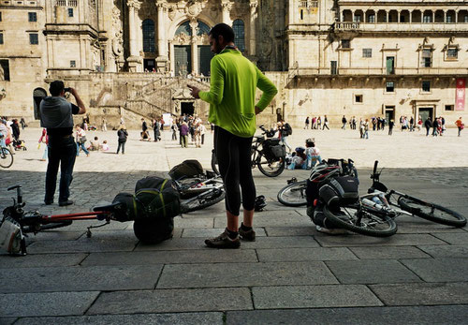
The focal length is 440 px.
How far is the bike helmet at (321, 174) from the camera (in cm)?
519.5
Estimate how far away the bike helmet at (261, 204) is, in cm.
635.5
